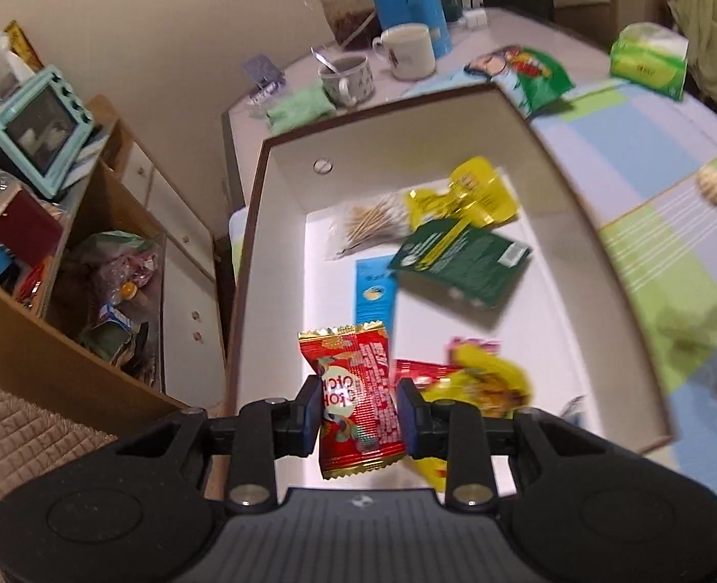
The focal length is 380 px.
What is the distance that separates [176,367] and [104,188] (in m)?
0.565

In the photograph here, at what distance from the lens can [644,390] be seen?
0.522 feet

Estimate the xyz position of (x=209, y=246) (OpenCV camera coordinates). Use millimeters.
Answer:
(-598, -179, 1439)

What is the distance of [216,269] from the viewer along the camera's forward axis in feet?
4.919

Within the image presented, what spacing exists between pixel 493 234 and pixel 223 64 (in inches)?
46.03

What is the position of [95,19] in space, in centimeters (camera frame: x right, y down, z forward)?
(-82.9, -85.8, 74.2)

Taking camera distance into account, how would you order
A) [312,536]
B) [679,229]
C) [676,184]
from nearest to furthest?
1. [312,536]
2. [679,229]
3. [676,184]

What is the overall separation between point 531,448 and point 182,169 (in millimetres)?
1493

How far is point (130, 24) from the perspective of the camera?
0.818 meters

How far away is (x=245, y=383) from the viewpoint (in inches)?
9.32

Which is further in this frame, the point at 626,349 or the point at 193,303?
the point at 193,303

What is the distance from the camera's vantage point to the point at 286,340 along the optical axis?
319mm

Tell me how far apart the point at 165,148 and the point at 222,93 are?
11.48 inches

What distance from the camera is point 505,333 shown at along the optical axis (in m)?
0.305

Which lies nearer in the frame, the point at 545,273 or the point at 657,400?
the point at 657,400

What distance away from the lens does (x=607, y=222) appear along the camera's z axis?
329mm

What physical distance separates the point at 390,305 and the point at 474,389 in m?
0.117

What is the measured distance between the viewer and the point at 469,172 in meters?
0.378

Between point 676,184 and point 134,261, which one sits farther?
point 134,261

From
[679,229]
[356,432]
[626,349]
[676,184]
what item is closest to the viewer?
[356,432]

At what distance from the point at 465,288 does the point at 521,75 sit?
1.088 ft

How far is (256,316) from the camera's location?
275 mm

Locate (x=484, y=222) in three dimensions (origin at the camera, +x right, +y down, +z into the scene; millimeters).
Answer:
(125, -69, 362)
